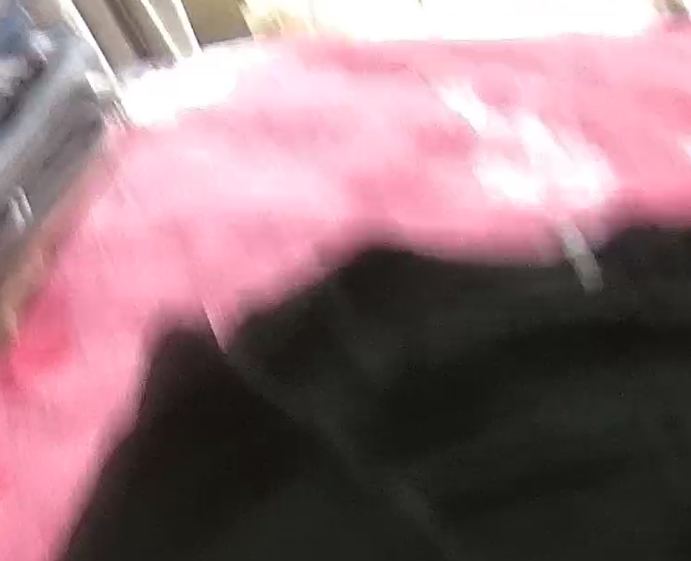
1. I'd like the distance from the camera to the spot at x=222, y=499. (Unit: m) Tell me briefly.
The camera is separated from the spot at x=222, y=499 by 0.247 metres.
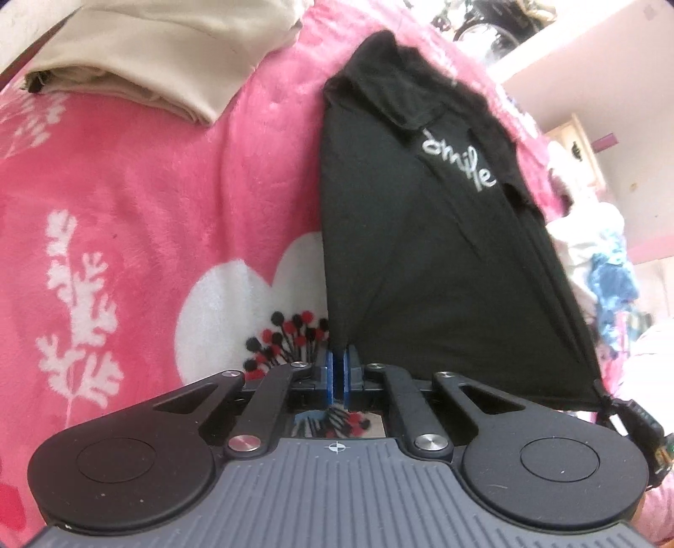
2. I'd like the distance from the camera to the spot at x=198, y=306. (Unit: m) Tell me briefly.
The camera is separated from the spot at x=198, y=306 by 0.202 metres.
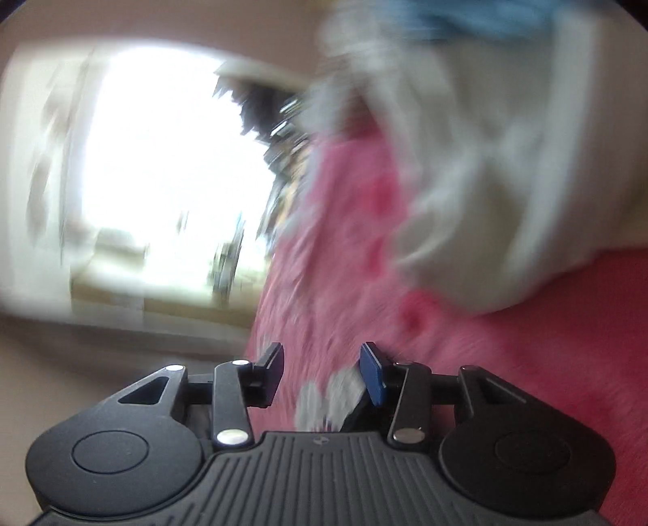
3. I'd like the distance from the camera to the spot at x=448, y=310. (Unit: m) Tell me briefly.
The camera is separated from the spot at x=448, y=310 by 0.162 metres.
